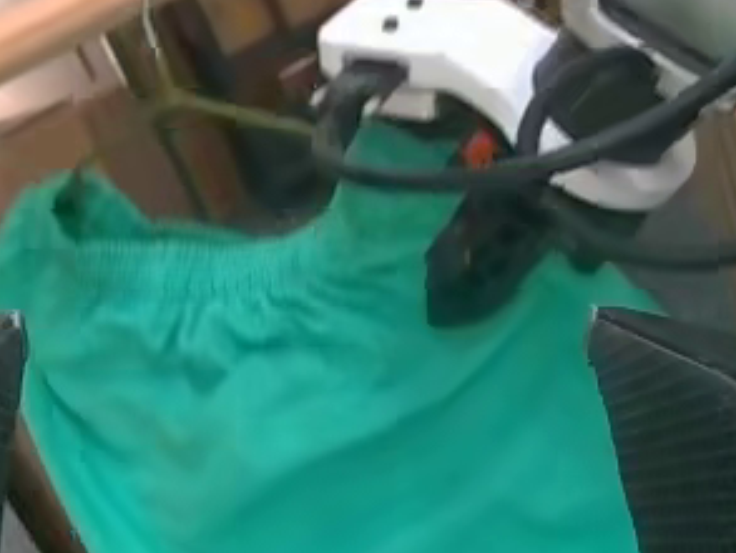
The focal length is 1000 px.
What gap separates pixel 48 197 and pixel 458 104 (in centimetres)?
17.0

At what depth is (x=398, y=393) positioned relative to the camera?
1.199ft

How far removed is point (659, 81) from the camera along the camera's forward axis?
0.953 ft

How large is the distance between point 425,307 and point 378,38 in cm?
9.5

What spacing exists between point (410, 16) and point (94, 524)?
0.758 feet

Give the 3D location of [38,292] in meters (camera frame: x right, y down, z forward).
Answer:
(-0.130, 0.007, 0.382)

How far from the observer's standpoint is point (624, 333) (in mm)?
105

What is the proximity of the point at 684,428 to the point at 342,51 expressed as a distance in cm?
25.8

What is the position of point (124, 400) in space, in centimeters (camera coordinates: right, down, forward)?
(-9.6, 4.9, 38.7)

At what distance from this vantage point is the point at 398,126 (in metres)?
0.34

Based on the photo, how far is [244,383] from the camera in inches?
14.82

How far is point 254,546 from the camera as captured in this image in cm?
37.9

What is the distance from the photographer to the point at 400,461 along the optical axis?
370 mm

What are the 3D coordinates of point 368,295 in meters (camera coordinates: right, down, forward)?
(-0.001, 0.007, 0.366)

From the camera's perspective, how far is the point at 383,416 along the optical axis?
0.37 m

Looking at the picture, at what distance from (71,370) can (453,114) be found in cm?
18.0

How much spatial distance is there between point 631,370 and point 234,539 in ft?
0.98

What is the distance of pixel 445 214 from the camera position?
1.121 feet
